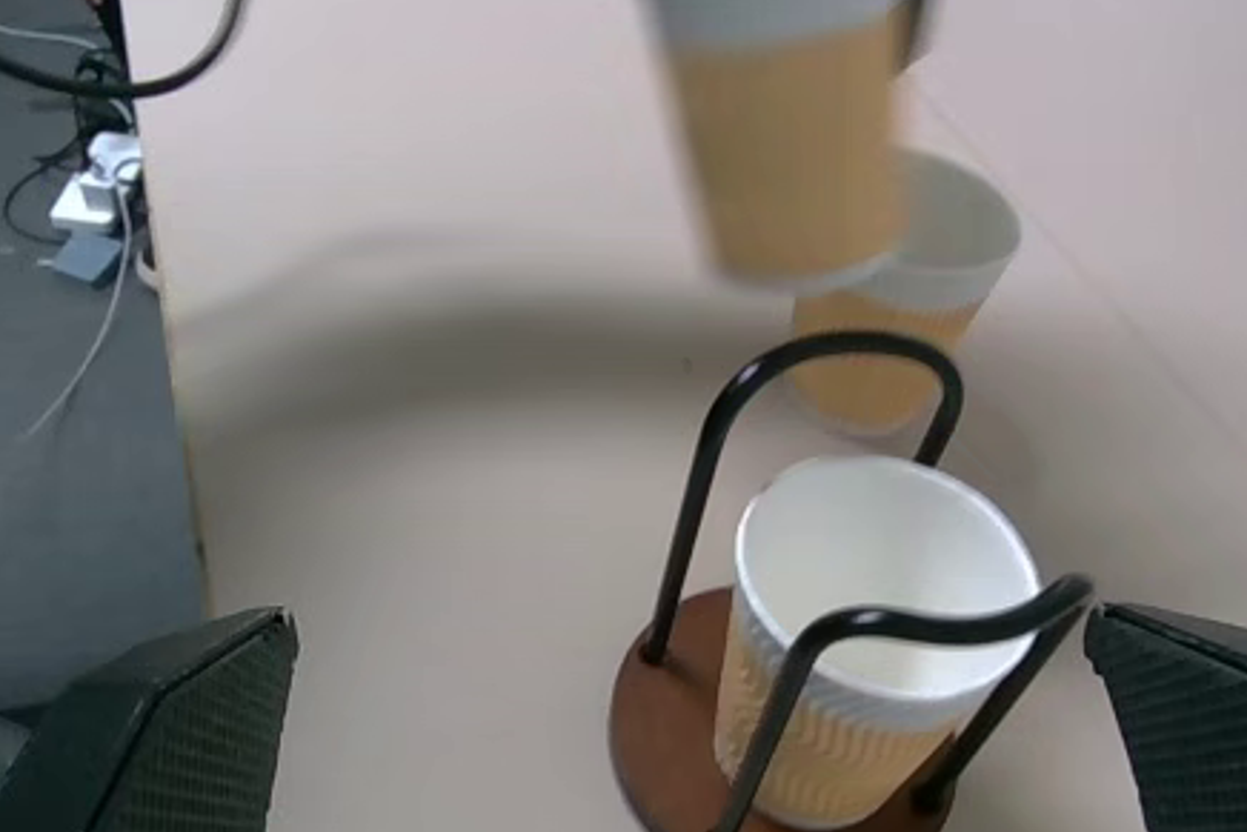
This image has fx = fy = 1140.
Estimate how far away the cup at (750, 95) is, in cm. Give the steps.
Real size: about 5.2 cm
Opposite edges: (673, 95), (890, 95)
Apparent size = 890 - 673 = 217 px
Distance = focal length * real size / apparent size = 1140 * 5.2 / 217 = 27.3 cm
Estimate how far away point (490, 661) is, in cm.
35.1
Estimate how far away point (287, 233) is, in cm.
47.6
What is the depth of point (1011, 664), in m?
0.25
